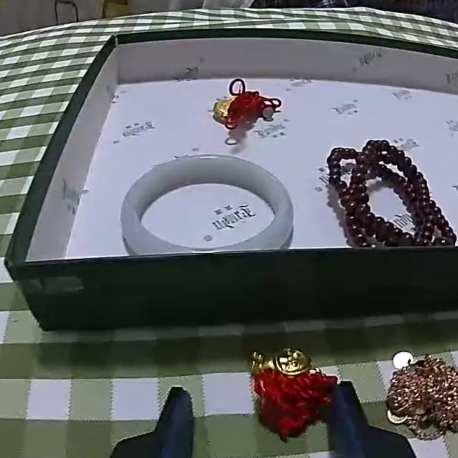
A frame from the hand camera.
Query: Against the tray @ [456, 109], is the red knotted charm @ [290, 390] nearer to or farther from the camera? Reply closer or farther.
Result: closer
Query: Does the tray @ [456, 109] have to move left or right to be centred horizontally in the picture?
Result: left
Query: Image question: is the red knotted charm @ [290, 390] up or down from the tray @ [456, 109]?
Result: down
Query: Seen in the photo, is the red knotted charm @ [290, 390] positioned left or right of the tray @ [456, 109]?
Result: left
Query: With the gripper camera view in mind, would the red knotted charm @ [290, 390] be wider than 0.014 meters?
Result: yep
